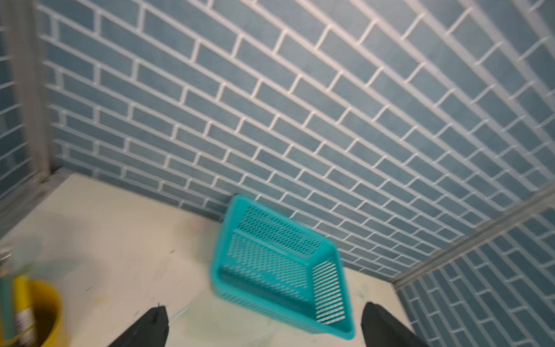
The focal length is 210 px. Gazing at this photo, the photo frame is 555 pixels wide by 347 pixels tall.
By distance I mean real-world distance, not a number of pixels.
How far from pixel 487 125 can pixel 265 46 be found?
0.533 metres

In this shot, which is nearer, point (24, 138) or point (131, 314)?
point (131, 314)

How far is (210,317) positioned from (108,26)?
1.750ft

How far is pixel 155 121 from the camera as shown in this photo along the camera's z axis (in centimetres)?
43.2

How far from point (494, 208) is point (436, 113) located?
42.1 cm

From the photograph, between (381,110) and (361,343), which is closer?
(381,110)

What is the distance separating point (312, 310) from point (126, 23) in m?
0.724

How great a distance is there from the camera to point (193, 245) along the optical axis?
1.693ft

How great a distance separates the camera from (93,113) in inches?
16.12

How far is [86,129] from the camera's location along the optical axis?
1.394 ft

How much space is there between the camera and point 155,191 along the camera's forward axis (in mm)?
527

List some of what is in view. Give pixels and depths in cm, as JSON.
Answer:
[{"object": "teal basket", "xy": [279, 249], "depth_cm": 65.7}]

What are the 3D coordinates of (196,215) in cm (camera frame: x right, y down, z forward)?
(-23.8, 11.6, 58.9)

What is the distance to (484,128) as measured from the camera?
1.716 ft

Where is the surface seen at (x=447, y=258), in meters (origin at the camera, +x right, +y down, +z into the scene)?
(0.581, 0.275, 0.734)

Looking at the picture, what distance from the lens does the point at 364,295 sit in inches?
30.34

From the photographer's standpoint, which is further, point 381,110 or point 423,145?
point 423,145

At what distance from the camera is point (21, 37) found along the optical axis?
0.330 meters
